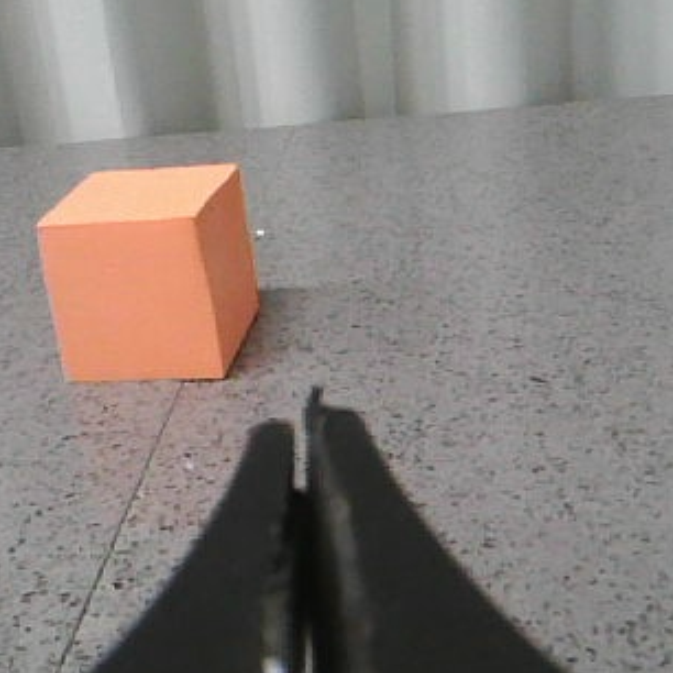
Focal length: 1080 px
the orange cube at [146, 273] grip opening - 8.2 centimeters
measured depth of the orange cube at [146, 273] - 37.6 centimeters
